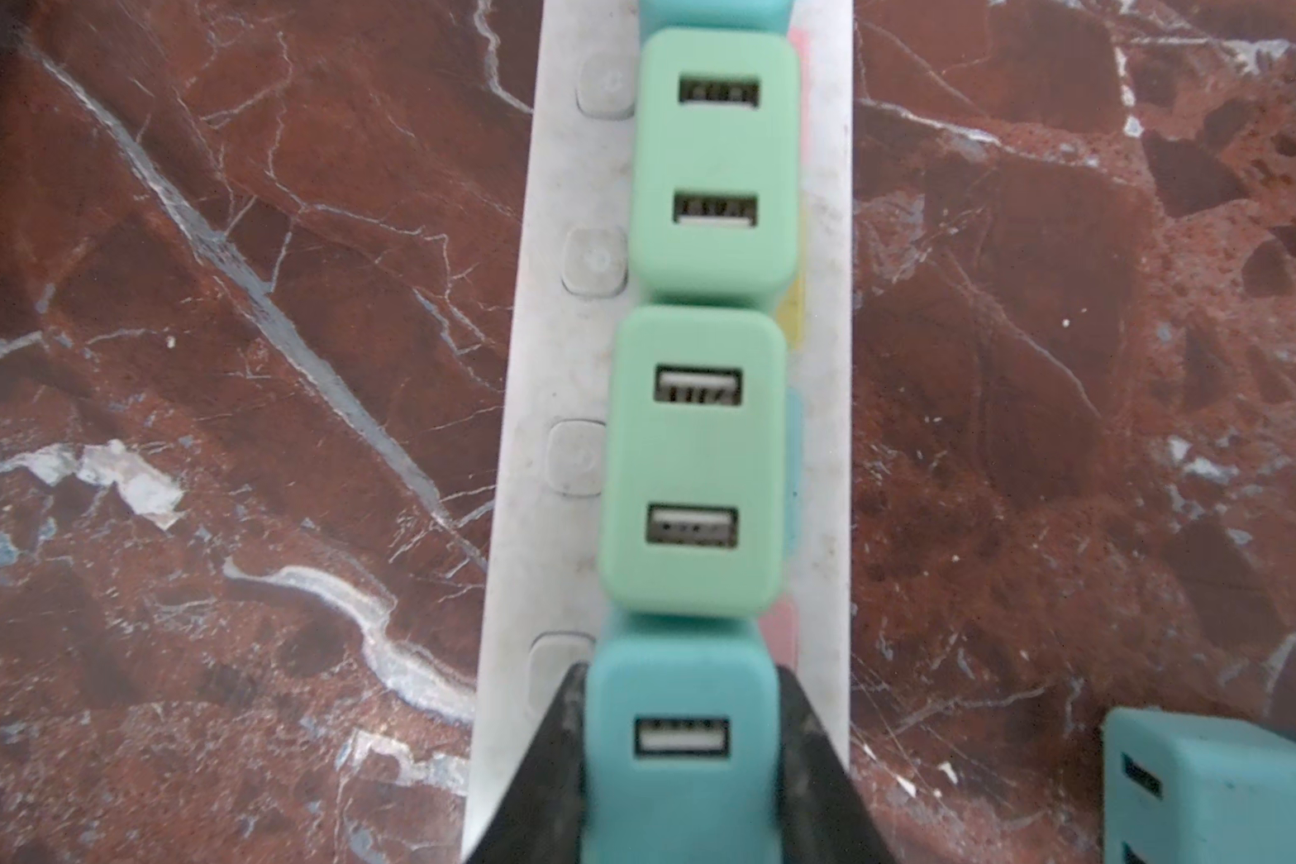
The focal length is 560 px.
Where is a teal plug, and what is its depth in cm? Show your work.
Pixel: (685, 687)
Edge pixels: (584, 739), (779, 739)
Span in the image = 779 − 584 = 195 px
True span ≈ 2.5 cm
Distance from the camera = focal length × true span ÷ span in the image = 560 × 2.5 ÷ 195 = 7.2 cm
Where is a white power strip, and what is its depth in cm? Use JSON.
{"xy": [574, 291], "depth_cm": 12.6}
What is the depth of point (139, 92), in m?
0.170
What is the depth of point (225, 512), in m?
0.151
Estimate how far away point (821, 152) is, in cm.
13.4
